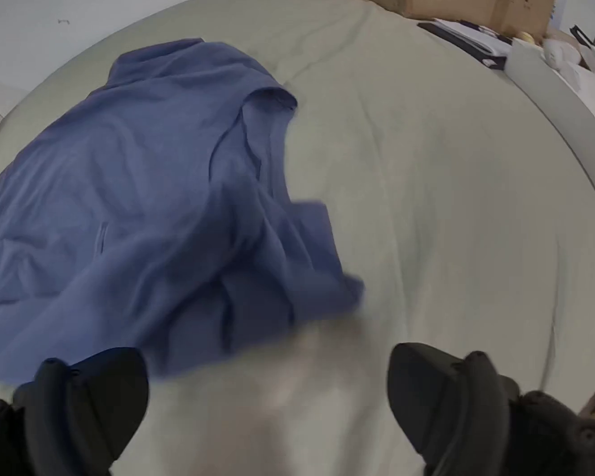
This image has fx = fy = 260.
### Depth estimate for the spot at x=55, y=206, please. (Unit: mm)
186

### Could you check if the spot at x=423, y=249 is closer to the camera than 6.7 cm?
No

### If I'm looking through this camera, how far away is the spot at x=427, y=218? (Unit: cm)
16.4

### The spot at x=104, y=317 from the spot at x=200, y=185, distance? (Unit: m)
0.135

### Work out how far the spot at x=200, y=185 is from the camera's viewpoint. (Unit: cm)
18.2

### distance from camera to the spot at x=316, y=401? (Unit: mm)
122

